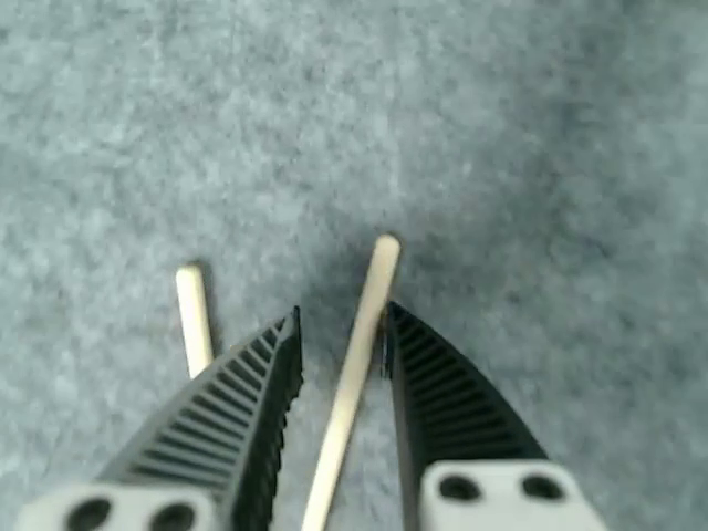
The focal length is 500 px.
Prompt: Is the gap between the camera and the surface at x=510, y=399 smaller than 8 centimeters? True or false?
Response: false

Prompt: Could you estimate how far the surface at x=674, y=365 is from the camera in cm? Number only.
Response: 13

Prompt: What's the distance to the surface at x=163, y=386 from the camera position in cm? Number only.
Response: 14

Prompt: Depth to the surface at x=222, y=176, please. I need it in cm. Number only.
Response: 13

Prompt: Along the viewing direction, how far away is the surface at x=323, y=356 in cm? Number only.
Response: 14

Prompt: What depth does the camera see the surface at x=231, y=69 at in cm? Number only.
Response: 12

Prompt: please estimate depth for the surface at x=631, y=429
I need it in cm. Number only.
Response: 13

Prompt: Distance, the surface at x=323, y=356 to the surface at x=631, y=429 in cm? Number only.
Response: 8

